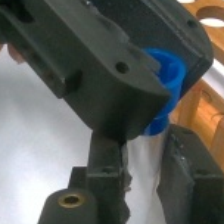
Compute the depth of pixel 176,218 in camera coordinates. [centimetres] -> Around 8.2 centimetres
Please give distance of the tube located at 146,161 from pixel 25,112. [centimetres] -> Around 20.0 centimetres
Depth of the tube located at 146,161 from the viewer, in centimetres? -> Around 8.6 centimetres
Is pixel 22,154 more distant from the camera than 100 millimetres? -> Yes
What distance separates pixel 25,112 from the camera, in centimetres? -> Around 26.8 centimetres
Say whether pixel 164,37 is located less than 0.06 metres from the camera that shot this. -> No
